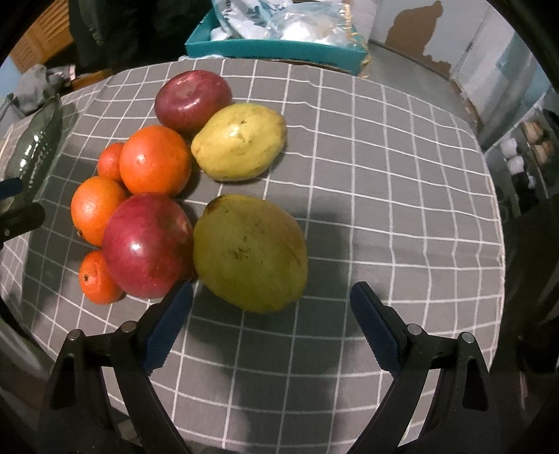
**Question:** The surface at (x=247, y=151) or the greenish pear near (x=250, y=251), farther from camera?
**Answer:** the surface at (x=247, y=151)

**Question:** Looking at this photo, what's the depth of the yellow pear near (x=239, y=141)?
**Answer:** about 14.1 cm

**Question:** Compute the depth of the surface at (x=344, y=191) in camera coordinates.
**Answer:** about 18.9 cm

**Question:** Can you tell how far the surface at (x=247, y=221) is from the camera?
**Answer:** about 11.6 cm

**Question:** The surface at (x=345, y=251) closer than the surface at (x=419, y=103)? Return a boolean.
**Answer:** true

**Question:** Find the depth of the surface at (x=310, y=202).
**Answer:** about 18.6 cm

